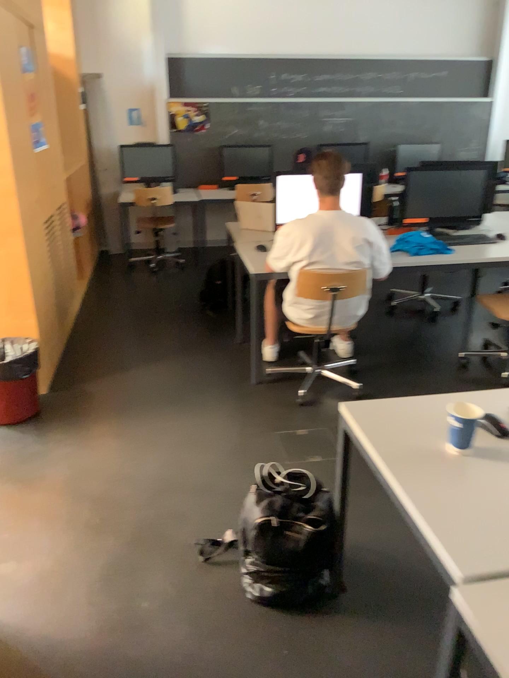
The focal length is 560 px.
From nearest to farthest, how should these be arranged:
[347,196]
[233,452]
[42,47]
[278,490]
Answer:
[278,490] → [233,452] → [347,196] → [42,47]

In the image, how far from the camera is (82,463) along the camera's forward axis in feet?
8.62

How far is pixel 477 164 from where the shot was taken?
3.85 meters

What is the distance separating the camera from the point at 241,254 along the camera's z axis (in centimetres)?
453

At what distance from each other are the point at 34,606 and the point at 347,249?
2006mm

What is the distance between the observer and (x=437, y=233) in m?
3.59

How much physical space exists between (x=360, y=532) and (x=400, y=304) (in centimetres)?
304

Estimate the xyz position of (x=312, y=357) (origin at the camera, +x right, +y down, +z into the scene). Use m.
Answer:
(0.37, 0.16, 3.54)

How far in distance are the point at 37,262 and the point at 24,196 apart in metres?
0.37

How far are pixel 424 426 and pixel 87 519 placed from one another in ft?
4.72

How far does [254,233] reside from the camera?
15.2 feet

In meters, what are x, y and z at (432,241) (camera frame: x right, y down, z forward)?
(1.08, -0.55, 3.40)

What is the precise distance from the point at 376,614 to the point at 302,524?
397 millimetres

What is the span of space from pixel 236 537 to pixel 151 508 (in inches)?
16.8

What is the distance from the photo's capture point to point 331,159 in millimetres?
3906

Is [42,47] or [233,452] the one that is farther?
[42,47]

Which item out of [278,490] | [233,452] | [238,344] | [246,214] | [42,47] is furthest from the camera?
[246,214]

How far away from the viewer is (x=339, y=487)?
1.79 metres

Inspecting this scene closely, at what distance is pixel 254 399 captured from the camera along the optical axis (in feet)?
10.5

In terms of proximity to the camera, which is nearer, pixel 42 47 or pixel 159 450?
pixel 159 450

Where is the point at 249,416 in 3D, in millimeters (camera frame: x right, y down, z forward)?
(-23, 454, 3037)

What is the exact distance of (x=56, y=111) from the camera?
3.86 meters

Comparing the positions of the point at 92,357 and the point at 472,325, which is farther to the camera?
the point at 472,325
